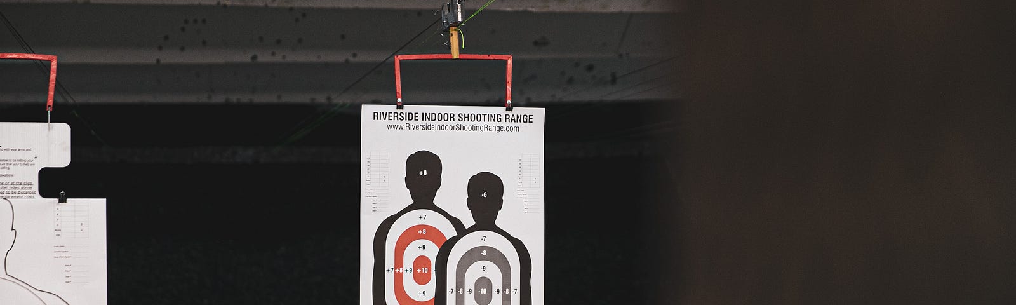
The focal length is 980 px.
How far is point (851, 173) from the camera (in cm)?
139.5
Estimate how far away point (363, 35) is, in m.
3.433
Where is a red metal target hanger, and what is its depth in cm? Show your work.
Position in the image: (451, 58)
Edges: (395, 70), (510, 70)
Apparent size = 510 − 395 = 115 px
Actual size ≈ 35.5 cm
Depth = focal length × actual size / apparent size = 980 × 35.5 / 115 = 302.5 cm
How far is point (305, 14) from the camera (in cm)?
341.0
